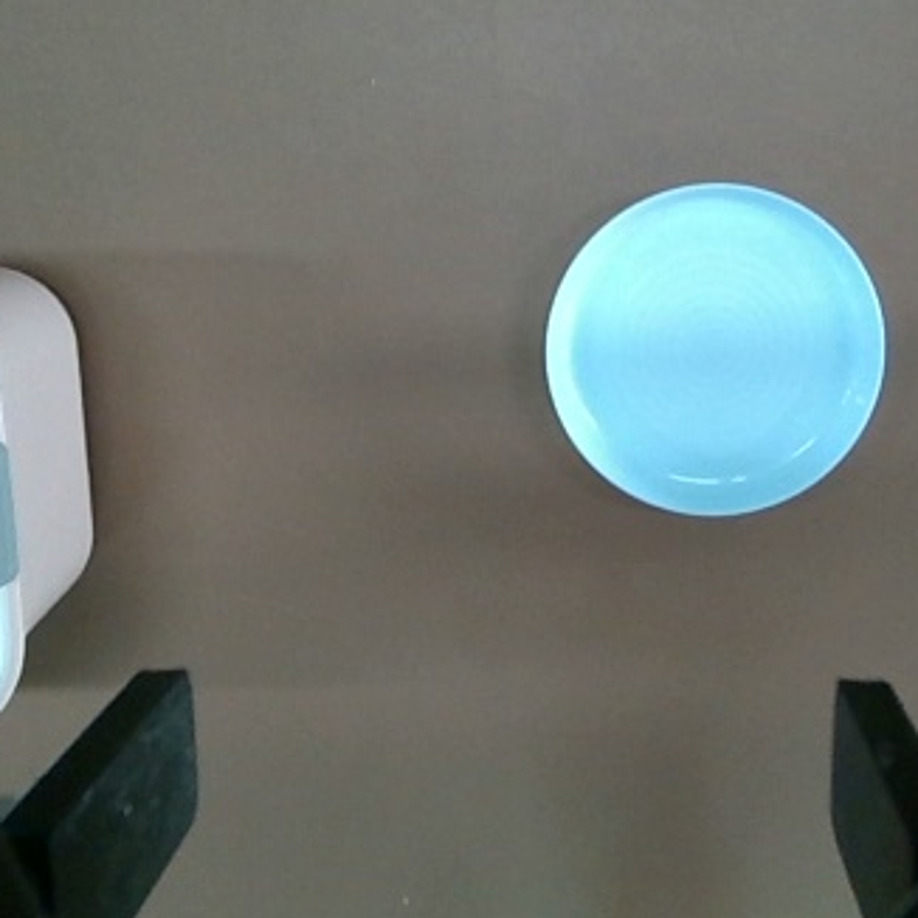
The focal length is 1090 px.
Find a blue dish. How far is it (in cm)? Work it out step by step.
Location: (716, 347)
Edges: (544, 350), (885, 350)
Apparent size = 885 - 544 = 341 px
Physical size ≈ 18.4 cm
Distance = focal length · physical size / apparent size = 1090 · 18.4 / 341 = 58.8 cm
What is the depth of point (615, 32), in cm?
58.5
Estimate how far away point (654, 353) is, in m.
0.606
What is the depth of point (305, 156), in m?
0.597
